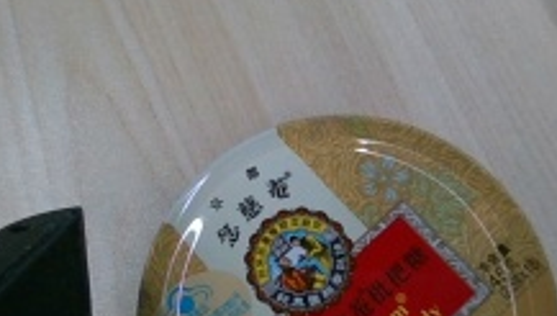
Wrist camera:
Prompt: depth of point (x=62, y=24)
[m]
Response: 0.137 metres

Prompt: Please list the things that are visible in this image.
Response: A round decorated tin, a dark object, a wood-grain surface

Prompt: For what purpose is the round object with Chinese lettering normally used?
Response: Holding candies or lozenges

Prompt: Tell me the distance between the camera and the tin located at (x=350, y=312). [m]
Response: 0.092 metres

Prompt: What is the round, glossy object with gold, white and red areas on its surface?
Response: It is a round tin with a decorated lid, apparently of herbal candy.

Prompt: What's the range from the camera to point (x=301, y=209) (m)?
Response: 0.097 metres

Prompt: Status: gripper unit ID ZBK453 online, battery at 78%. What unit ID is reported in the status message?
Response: The reported gripper unit ID is ZBK453.

